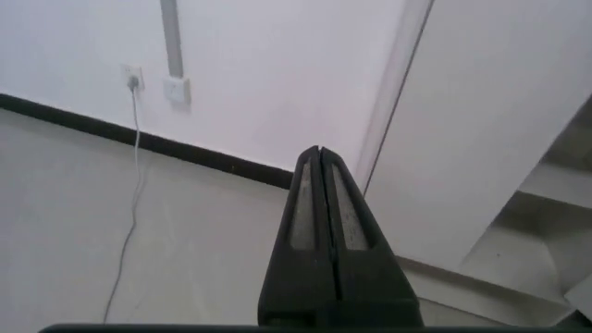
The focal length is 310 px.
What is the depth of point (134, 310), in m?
0.51
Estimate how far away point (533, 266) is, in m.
0.51
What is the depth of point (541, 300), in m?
0.53
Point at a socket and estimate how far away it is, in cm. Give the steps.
Location: (178, 92)
Opposite edges: (164, 90), (190, 90)
Size in pixels = 190 - 164 = 26 px
True size ≈ 5.6 cm
Distance from the camera = focal length × true size / size in pixels = 310 × 5.6 / 26 = 66.8 cm
